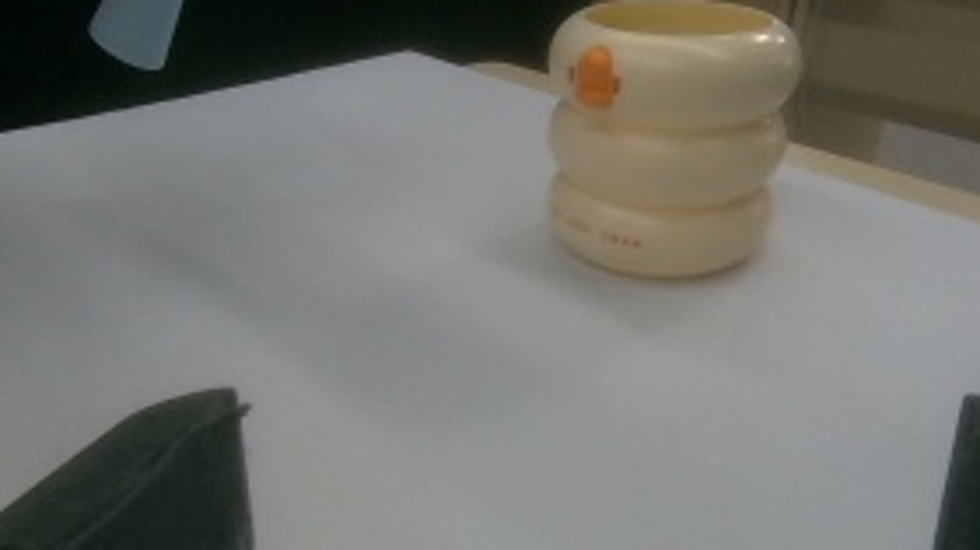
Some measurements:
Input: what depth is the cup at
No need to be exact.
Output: 294 millimetres
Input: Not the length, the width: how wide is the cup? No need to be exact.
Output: 97 millimetres
